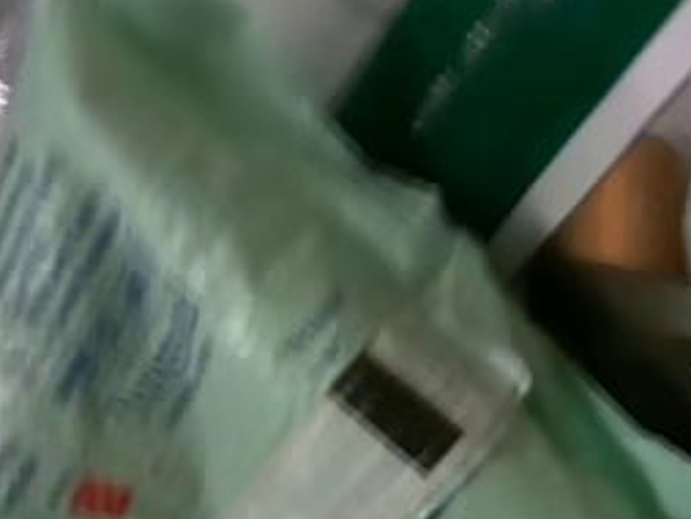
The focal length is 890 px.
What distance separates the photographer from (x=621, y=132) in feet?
0.268

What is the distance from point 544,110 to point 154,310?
4.6 cm

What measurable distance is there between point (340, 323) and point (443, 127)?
0.078 feet

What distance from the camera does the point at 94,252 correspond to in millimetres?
103

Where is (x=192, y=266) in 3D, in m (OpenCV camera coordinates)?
(-0.015, 0.001, 0.092)

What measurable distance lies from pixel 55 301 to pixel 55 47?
0.029 metres

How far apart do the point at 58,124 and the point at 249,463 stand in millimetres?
41

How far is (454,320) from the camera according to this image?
8.6 centimetres

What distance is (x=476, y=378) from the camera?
0.083 meters

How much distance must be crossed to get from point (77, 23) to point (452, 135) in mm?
41

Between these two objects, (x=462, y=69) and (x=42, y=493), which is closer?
(x=462, y=69)

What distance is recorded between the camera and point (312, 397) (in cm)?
8.6

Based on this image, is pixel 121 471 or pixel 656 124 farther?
pixel 121 471

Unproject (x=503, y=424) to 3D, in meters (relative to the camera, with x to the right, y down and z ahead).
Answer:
(0.015, 0.016, 0.082)

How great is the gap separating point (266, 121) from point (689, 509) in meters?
0.059

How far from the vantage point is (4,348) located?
115 mm

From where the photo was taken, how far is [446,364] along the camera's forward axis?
0.275 ft

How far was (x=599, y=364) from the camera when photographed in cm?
9.1

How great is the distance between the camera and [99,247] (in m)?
0.102

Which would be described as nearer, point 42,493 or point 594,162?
point 594,162

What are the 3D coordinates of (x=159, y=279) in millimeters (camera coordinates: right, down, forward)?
(-19, 2, 96)
